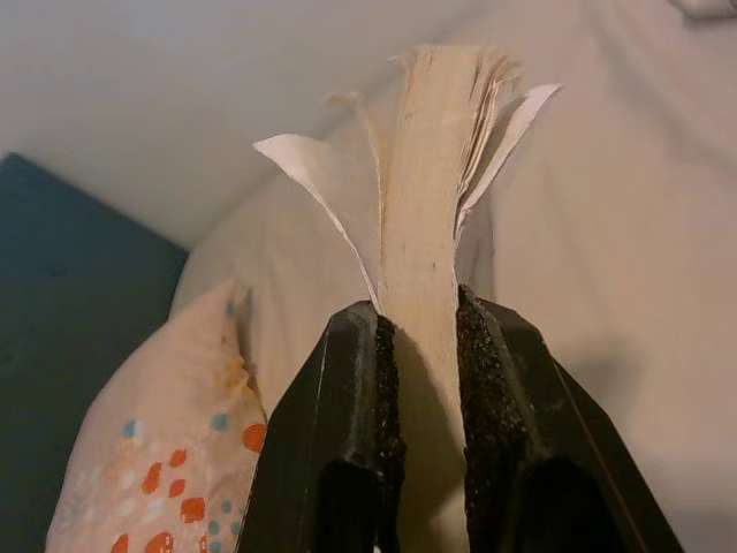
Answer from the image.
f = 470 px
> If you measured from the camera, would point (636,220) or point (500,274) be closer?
Point (636,220).
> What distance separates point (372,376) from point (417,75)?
8.6 cm.
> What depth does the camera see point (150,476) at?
56.0 cm.
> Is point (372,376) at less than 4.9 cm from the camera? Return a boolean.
False
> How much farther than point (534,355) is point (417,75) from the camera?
5.1 cm.
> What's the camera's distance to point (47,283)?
93.0 cm.
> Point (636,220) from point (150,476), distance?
58.9 cm.
